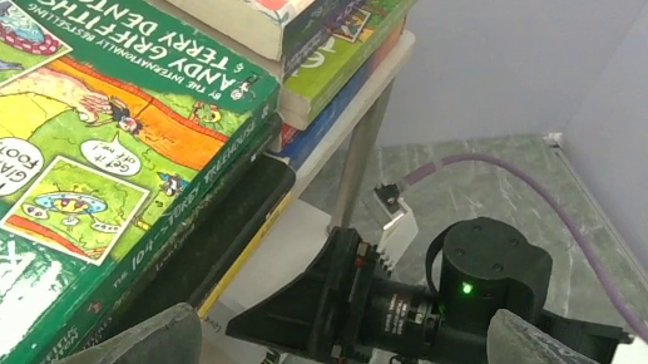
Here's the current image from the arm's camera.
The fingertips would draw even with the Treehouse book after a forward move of 0.100 metres.
